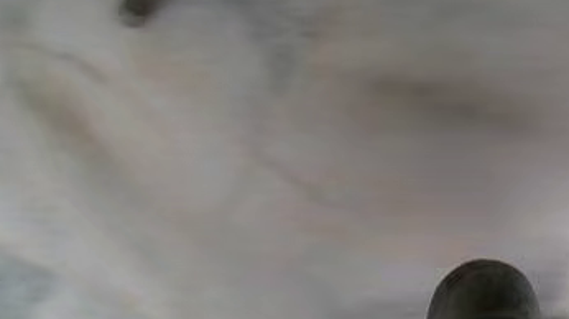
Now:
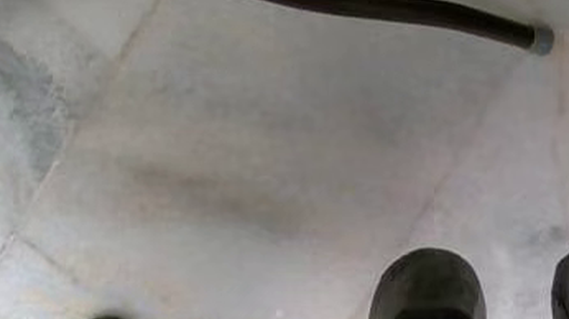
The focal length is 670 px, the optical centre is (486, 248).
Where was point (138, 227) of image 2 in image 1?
[376, 138]
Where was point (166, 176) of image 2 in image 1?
[401, 84]
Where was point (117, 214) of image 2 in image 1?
[354, 126]
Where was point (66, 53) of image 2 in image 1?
out of view
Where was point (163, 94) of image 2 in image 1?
[394, 2]
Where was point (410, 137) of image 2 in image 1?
out of view
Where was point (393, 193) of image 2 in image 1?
out of view
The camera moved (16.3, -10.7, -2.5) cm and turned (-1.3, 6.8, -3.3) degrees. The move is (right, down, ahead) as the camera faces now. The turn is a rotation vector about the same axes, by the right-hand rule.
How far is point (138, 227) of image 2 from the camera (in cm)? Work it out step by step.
Same point in image 1: (376, 138)
Lens distortion: small
Without the rotation = (376, 138) rotated by (1.3, -6.8, 3.3) degrees = (299, 110)
Shift in x = 299 - 138 = 161 px
Pixels from centre = 299 - 486 = -187 px
Depth = (focal length * move right - pixels from centre * move ahead) / shift = (670 * 16.3 - (-187) * (-2.5)) / 161 = (10921 - 467.5) / 161 = 10453.5 / 161 = 64.9 cm
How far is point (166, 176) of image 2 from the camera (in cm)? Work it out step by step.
Same point in image 1: (401, 84)
Lens distortion: small
Without the rotation = (401, 84) rotated by (1.3, -6.8, 3.3) degrees = (328, 57)
Shift in x = 328 - 166 = 162 px
Pixels from centre = 328 - 486 = -158 px
Depth = (focal length * move right - pixels from centre * move ahead) / shift = (670 * 16.3 - (-158) * (-2.5)) / 162 = (10921 - 395) / 162 = 10526 / 162 = 65.0 cm
